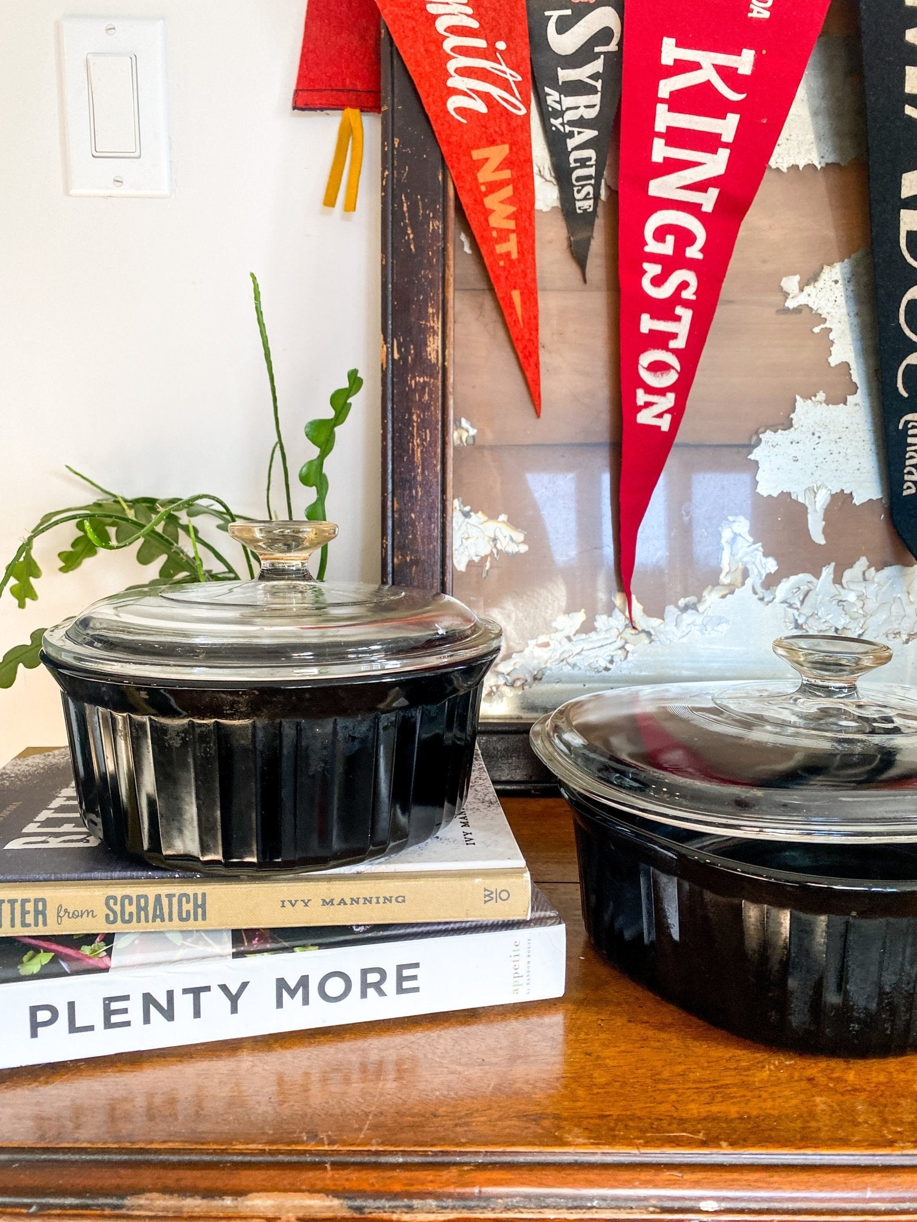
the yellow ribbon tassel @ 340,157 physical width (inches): 0.8
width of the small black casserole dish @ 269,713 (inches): 6.9
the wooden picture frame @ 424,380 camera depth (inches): 26.6
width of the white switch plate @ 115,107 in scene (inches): 2.5
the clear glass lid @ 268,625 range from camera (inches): 19.6
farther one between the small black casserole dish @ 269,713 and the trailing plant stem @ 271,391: trailing plant stem
